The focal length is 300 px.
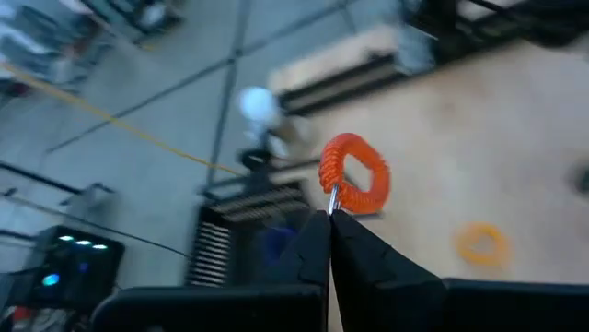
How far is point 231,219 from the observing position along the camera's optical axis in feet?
1.25

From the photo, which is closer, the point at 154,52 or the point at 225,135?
the point at 225,135

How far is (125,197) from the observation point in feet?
8.44

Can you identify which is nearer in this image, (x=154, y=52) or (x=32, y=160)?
(x=154, y=52)

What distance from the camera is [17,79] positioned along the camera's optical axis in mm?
5012

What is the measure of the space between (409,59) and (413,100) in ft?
0.25

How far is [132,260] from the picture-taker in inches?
83.44

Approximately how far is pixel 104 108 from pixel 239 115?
2.75 metres

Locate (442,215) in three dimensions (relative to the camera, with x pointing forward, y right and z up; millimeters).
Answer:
(405, 198, -63)

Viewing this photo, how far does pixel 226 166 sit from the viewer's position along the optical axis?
2.04m

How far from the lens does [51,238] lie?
1902mm

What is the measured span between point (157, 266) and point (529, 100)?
2103mm

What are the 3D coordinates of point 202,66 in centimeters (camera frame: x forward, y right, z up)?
(294.2, -93.1, 101.2)

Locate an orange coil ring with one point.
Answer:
(354, 173)

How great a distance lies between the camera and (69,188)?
2746mm

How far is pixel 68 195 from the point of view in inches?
114.02

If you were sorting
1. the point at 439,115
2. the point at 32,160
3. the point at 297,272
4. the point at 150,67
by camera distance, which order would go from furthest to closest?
the point at 32,160, the point at 150,67, the point at 439,115, the point at 297,272

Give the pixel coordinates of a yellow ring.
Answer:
[481, 243]

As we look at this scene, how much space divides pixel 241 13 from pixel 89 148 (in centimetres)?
238.2
